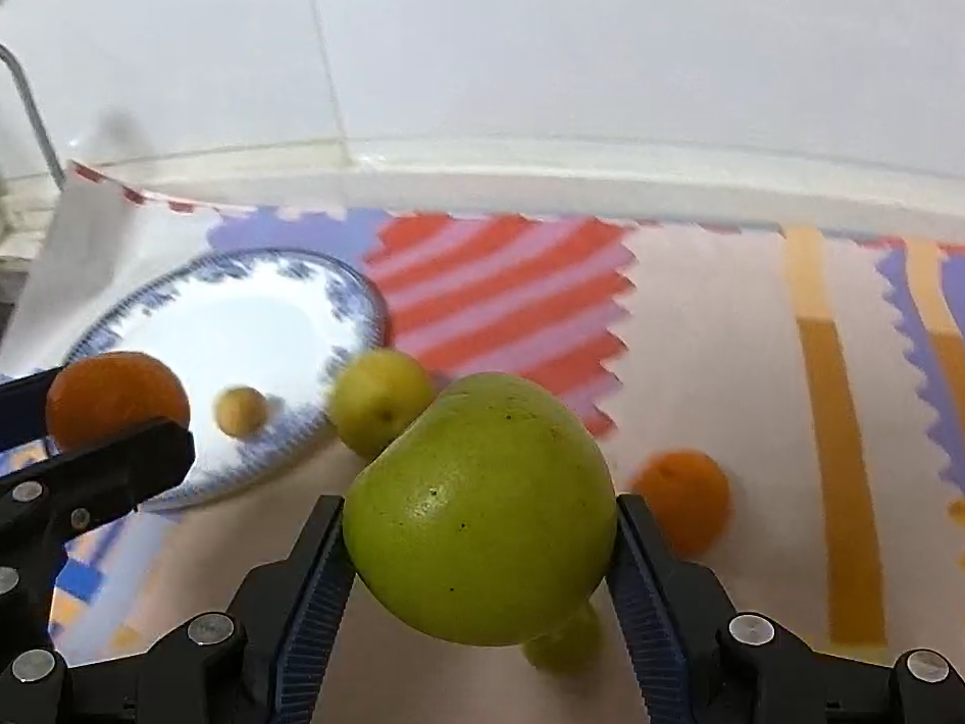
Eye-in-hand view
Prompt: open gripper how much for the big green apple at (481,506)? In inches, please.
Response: 1.9 in

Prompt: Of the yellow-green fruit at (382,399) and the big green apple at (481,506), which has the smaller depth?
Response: The big green apple

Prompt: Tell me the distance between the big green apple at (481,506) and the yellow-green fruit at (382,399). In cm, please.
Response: 16.6 cm

